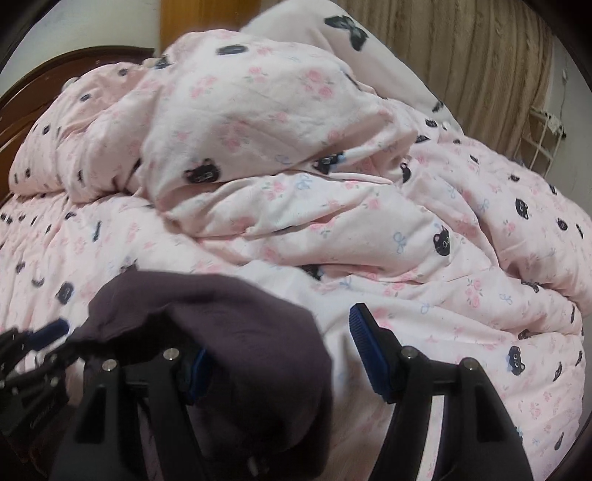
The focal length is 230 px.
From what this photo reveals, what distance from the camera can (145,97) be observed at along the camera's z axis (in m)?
0.20

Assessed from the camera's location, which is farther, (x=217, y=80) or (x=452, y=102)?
(x=452, y=102)

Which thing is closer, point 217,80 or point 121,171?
point 217,80

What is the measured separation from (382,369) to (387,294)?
124mm

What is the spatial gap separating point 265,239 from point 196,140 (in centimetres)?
10.7

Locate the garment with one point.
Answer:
(229, 333)

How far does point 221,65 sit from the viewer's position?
15.4cm

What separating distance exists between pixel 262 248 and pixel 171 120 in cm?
14.8

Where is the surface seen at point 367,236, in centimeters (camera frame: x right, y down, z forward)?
(6.1, -0.9, 17.3)

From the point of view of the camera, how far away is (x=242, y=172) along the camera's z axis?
0.19m

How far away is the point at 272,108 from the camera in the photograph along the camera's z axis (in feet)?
0.54

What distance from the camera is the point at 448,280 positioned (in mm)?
173

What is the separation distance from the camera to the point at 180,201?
0.19 meters

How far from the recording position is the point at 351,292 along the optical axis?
0.16 meters

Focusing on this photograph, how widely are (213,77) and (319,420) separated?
0.27 metres

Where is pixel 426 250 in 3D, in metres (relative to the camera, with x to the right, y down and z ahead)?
(0.121, 0.003, 0.176)

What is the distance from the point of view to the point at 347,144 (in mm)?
186
